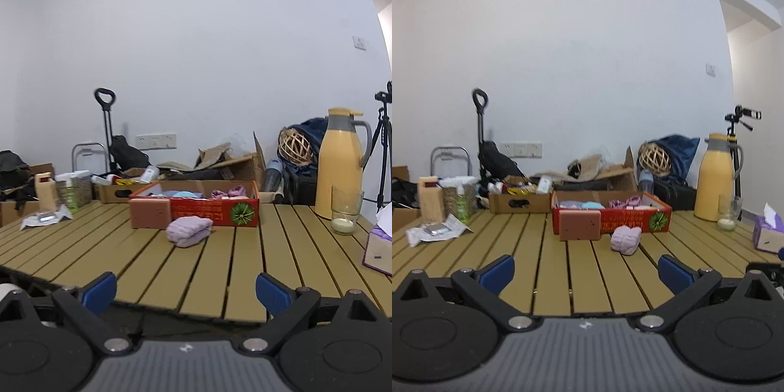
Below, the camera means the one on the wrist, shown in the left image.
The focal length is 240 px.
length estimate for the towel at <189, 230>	98 mm.
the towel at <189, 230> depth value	466 mm.
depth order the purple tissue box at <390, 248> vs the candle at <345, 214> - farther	The candle.
